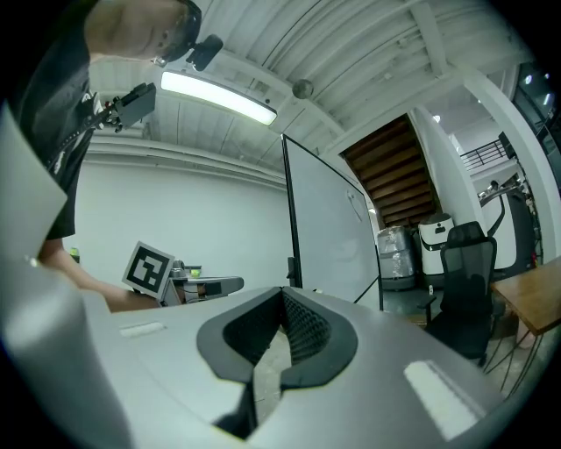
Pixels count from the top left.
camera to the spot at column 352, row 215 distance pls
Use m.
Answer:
0.88
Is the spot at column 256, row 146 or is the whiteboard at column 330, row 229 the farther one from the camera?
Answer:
spot at column 256, row 146
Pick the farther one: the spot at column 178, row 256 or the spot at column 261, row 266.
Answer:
spot at column 261, row 266
